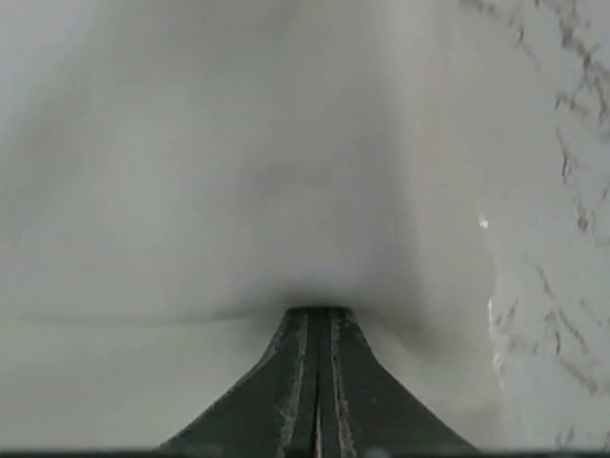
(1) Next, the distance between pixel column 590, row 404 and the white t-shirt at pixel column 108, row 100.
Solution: approx. 120mm
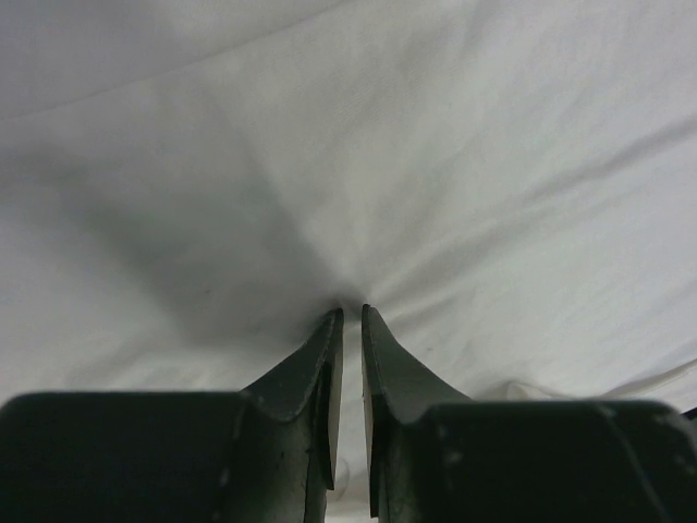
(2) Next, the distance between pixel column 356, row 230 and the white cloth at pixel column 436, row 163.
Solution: approx. 30mm
